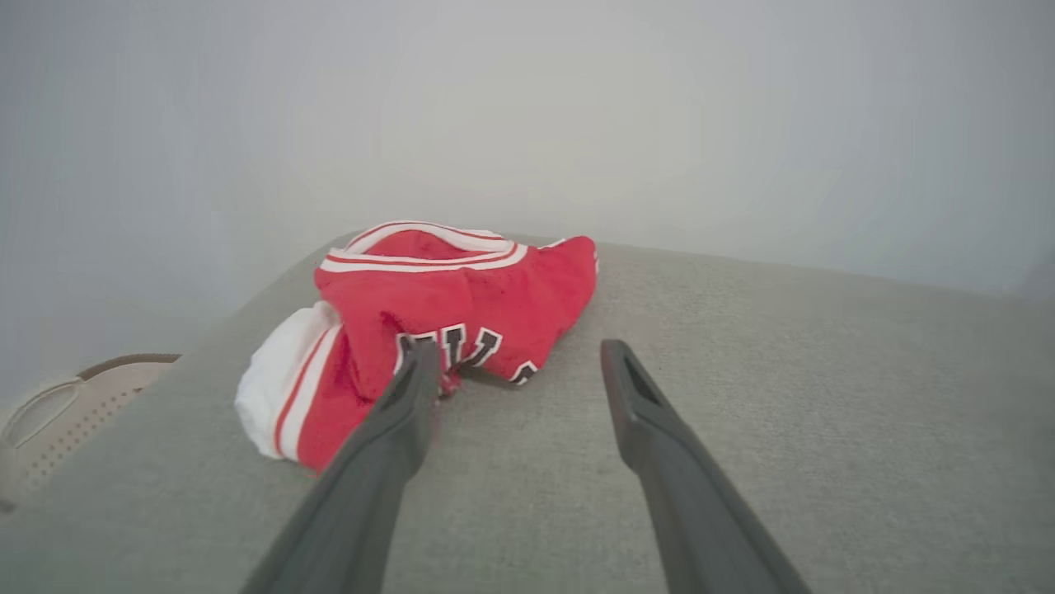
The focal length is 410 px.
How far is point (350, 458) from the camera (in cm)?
7.0
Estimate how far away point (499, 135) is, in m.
0.57
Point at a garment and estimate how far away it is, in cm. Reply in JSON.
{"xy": [426, 281], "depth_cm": 23.4}
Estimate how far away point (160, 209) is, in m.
0.67
